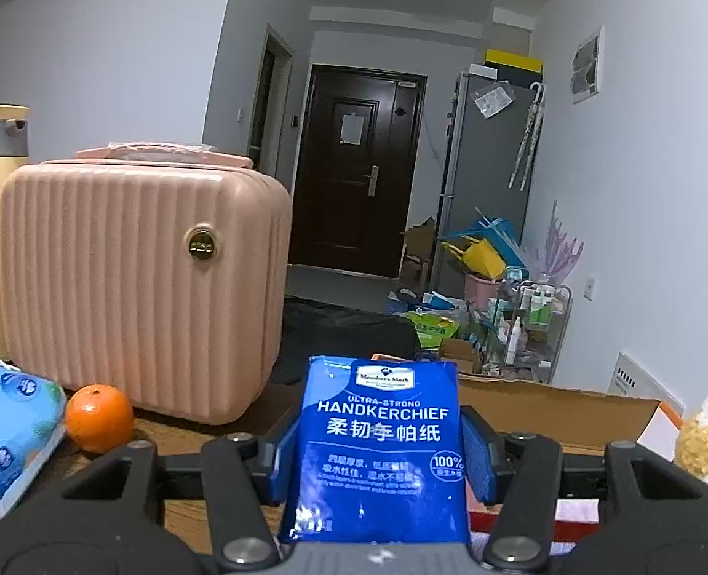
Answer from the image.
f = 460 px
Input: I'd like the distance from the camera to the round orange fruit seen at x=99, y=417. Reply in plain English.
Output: From where the picture was taken, the round orange fruit seen at x=99, y=417 is about 33.1 centimetres away.
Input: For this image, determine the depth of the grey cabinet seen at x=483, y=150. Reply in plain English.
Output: In camera coordinates, the grey cabinet seen at x=483, y=150 has a depth of 279.8 centimetres.
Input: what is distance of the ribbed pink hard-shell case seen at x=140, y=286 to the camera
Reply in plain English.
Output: Looking through the camera, the ribbed pink hard-shell case seen at x=140, y=286 is about 37.5 centimetres away.
